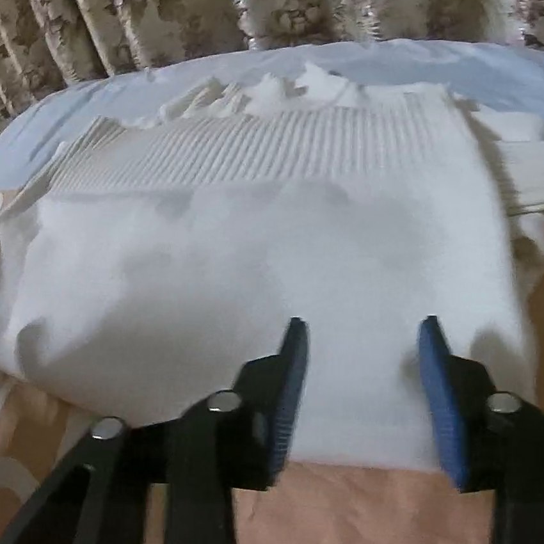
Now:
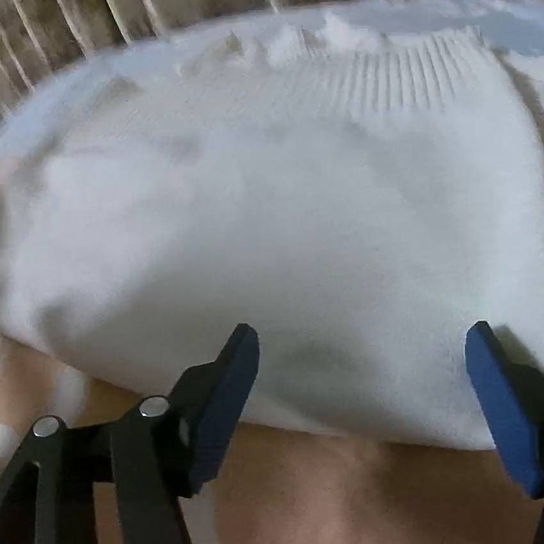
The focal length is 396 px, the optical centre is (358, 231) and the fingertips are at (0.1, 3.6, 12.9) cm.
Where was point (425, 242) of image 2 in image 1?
[398, 299]
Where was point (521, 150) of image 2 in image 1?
[484, 210]
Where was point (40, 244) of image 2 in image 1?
[35, 282]
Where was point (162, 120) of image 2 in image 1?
[150, 166]
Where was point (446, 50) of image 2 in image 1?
[418, 107]
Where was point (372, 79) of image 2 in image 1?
[349, 135]
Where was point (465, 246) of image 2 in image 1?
[434, 303]
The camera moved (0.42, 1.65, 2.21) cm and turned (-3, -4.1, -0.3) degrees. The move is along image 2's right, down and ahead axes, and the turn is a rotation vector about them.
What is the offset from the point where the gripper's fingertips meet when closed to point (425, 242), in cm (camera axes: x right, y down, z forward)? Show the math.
Same point in image 1: (398, 299)
Lens distortion: small
Without the rotation = (398, 299) rotated by (3, 4.1, 0.3) degrees = (426, 279)
Disparity in y = 279 - 242 = 37 px
Pixels from centre = 279 - 231 = 48 px
Depth = (focal length * move down - pixels from centre * move ahead) / disparity = (396 * 1.65 - 48 * 2.21) / 37 = (653.4 - 106.08) / 37 = 547.32 / 37 = 14.8 cm
Right of the camera = (x - centre x) * depth / focal length = (425 - 358) * 14.8 / 396 = 2.5 cm
Down from the camera = (y - centre y) * depth / focal length = (242 - 231) * 14.8 / 396 = 0.4 cm
From the fingertips = (right, down, depth) - fingertips = (2.5, 0.4, 14.8) - (0.1, 3.6, 12.9) = (2.4, -3.2, 1.9) cm
Between the fingers? no
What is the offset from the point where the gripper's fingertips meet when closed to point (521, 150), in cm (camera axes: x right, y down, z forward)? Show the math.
Same point in image 1: (484, 210)
Lens distortion: too large to triangulate
Depth by eye ≈ 14.3 cm
Right of the camera ≈ 6.3 cm
Down from the camera ≈ -3.1 cm
From the fingertips = (right, down, depth) - fingertips = (6.3, -3.1, 14.3) - (0.1, 3.6, 12.9) = (6.2, -6.7, 1.4) cm
Between the fingers? no
